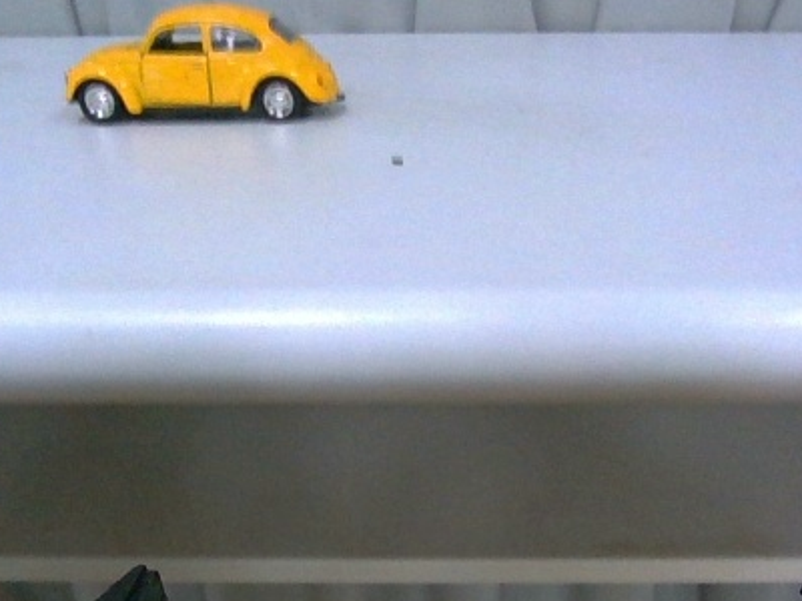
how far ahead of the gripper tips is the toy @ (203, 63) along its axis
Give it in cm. 32.5
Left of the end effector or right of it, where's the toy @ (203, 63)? left
